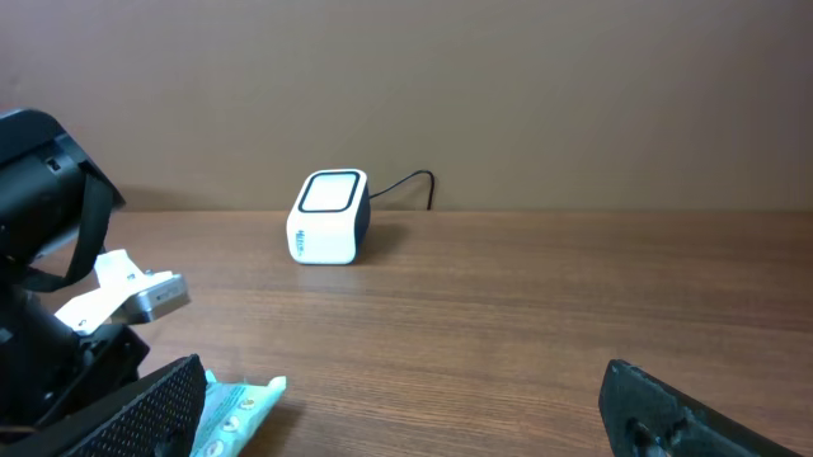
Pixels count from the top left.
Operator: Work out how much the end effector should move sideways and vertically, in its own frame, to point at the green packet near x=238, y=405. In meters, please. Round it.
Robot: left 0.12 meters, down 0.16 meters
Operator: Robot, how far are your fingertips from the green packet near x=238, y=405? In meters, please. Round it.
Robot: 0.24 meters
